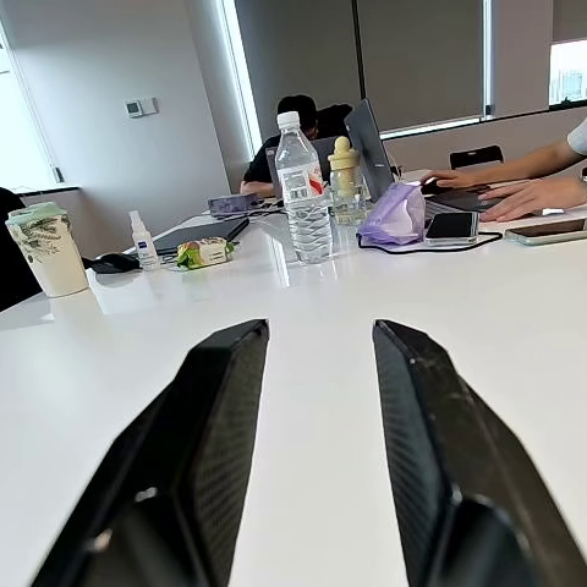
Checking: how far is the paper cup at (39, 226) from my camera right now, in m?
0.599 metres
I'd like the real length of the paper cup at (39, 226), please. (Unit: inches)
6.2 inches
